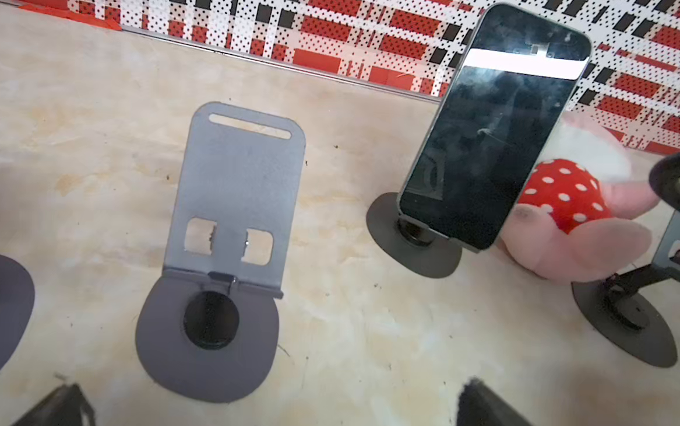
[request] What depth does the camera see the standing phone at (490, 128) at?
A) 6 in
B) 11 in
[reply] B
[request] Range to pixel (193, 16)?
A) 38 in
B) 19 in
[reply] B
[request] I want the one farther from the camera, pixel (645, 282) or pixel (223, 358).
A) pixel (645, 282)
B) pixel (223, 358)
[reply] A
